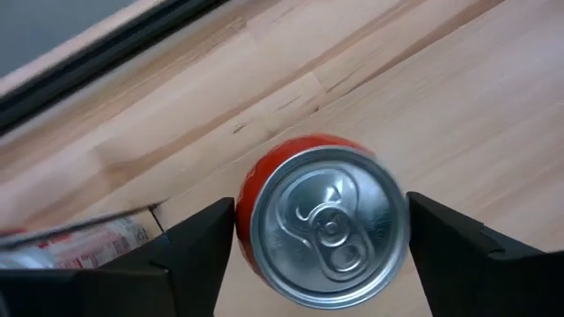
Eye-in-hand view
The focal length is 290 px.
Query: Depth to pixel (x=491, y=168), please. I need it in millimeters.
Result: around 224 mm
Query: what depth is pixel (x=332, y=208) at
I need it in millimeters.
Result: around 94 mm
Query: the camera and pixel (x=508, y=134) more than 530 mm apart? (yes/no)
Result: no
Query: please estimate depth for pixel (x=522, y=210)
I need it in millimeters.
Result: around 224 mm
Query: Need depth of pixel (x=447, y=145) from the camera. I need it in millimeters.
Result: around 224 mm
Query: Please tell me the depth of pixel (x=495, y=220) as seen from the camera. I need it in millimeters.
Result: around 223 mm
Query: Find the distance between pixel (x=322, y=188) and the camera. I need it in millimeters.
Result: around 94 mm
